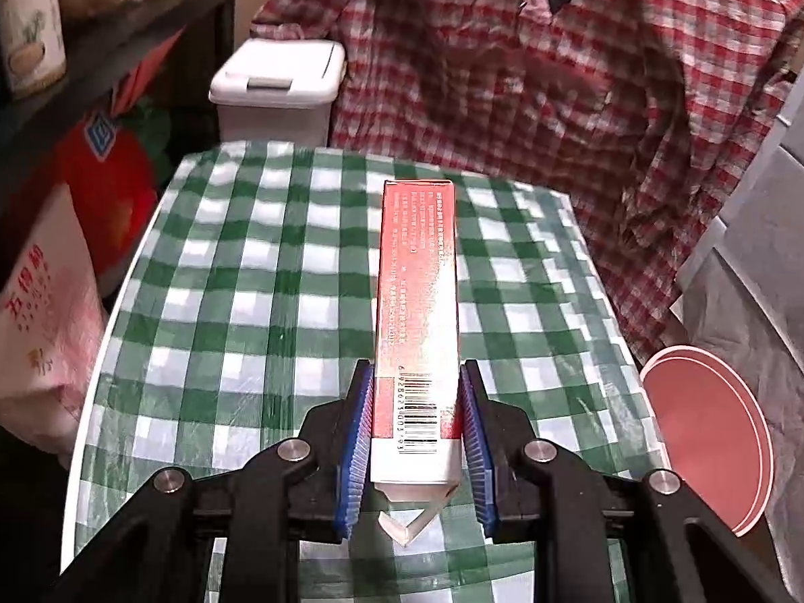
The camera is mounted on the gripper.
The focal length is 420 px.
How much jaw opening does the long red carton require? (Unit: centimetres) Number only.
2.4
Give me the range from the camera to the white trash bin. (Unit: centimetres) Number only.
52.2
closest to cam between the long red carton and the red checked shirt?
long red carton
